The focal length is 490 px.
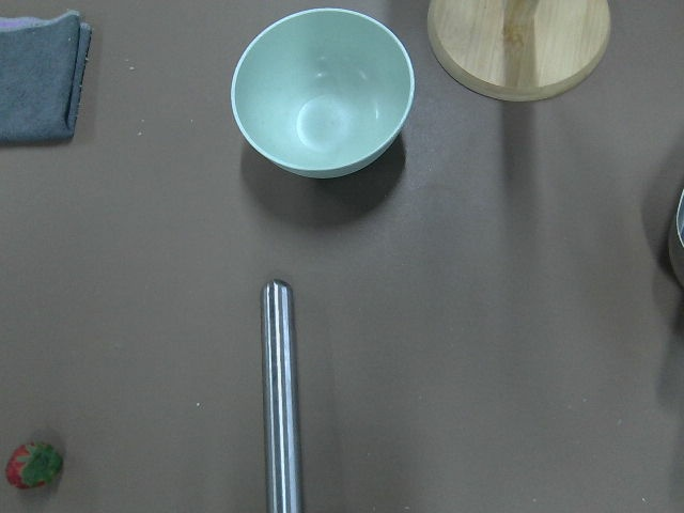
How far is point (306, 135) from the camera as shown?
40.4 centimetres

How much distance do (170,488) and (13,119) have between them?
1.110ft

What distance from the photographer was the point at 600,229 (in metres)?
0.37

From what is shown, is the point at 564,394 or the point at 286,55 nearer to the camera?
the point at 564,394

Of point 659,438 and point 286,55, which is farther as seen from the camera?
point 286,55

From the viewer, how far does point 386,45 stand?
1.217 ft

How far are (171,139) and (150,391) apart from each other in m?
0.21

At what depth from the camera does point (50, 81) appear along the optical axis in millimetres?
436

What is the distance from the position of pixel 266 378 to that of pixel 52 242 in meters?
0.22

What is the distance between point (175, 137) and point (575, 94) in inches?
13.14

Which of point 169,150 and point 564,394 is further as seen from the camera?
point 169,150

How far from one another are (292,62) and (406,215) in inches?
6.04

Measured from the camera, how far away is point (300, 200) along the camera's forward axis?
0.40 m

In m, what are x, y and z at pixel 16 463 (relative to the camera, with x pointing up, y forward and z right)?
(-0.143, 0.337, -0.224)

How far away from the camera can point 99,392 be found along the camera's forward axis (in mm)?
373

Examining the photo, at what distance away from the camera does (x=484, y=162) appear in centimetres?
39.2

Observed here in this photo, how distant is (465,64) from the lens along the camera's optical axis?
405 millimetres

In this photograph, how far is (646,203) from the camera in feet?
1.22

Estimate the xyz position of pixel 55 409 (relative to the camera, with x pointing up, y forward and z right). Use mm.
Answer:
(-117, 372, -218)

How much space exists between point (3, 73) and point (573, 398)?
54.5cm

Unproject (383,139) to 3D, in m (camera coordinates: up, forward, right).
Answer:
(0.087, 0.373, 0.030)
